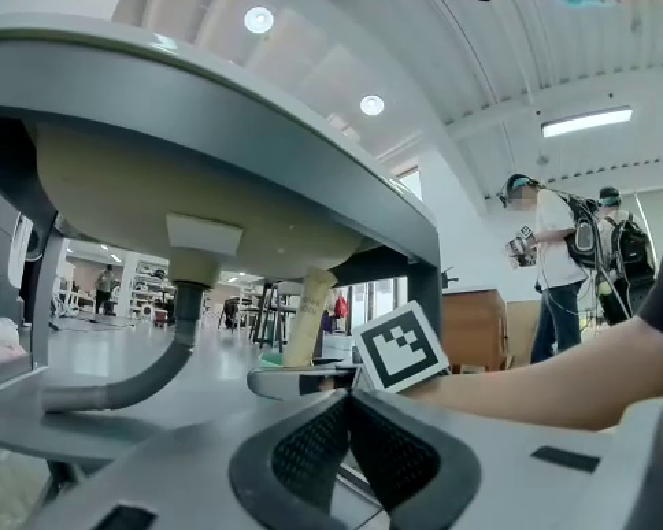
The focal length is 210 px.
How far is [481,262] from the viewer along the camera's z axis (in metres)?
3.148

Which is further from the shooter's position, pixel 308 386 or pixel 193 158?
pixel 308 386

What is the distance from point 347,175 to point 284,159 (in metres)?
0.075

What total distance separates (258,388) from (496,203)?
442.5 cm

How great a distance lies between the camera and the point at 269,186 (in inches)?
6.47

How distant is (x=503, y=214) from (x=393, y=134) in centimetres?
363.5

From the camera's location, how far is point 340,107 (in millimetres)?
4591

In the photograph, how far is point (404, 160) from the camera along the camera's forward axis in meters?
5.199

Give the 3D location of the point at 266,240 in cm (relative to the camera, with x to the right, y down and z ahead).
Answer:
(-8.1, -3.1, 25.4)

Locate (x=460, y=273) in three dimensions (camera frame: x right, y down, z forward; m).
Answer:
(2.393, 0.110, 3.403)

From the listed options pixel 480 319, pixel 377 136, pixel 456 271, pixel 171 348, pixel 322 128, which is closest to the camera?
pixel 322 128

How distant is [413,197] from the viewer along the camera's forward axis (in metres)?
0.315

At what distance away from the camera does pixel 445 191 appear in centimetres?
395.0

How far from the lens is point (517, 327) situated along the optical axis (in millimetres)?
2451

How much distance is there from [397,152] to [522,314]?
480.6 cm

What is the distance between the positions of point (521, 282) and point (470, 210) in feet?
5.469

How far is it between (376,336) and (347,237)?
0.583ft

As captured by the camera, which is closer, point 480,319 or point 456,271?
point 480,319

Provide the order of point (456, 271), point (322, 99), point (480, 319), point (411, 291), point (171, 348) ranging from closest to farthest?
point (171, 348) → point (411, 291) → point (480, 319) → point (456, 271) → point (322, 99)

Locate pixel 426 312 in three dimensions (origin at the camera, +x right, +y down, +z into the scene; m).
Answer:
(0.167, 0.083, 0.333)

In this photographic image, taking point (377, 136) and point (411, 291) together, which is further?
point (377, 136)

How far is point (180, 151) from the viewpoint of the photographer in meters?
0.122

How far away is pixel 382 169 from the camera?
26.7cm
